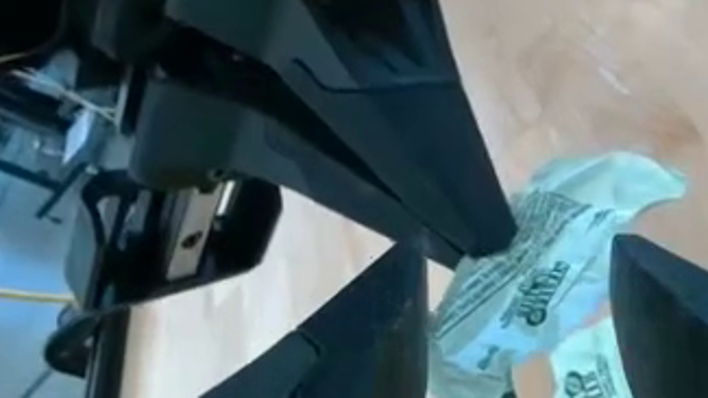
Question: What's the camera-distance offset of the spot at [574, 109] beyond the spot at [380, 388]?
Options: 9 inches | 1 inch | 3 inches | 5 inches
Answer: 9 inches

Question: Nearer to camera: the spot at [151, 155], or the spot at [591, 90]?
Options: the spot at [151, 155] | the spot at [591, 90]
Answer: the spot at [151, 155]

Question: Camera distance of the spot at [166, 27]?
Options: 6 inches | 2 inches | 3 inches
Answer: 6 inches

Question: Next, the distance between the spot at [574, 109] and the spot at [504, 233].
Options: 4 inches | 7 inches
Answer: 7 inches

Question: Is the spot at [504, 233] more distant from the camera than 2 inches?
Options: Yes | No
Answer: Yes

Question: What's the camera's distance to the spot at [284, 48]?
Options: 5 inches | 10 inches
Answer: 5 inches

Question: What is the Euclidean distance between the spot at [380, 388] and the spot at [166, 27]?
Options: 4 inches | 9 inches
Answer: 4 inches

